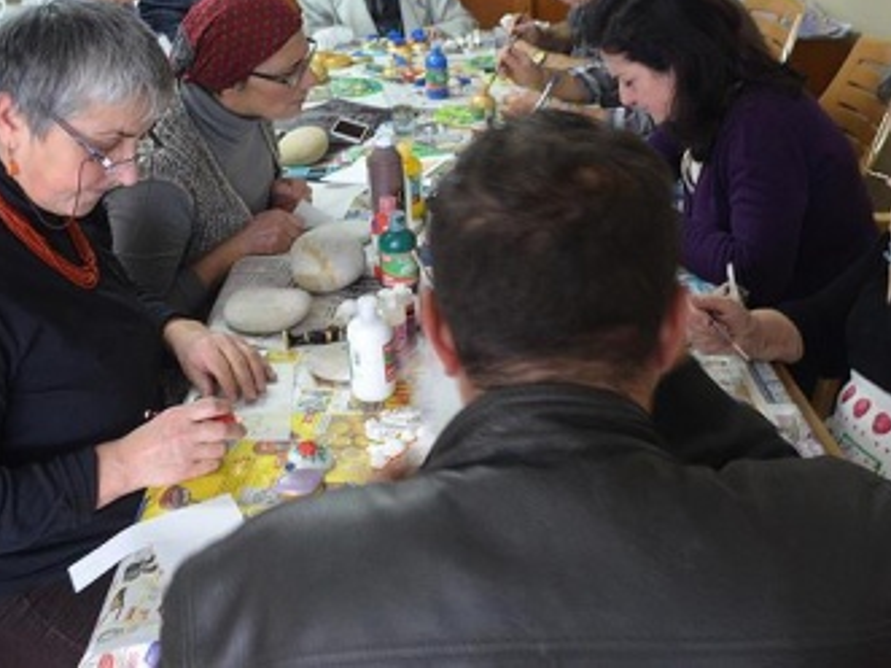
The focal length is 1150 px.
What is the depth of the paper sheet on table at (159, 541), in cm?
128.8
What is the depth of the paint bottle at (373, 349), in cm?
154.8
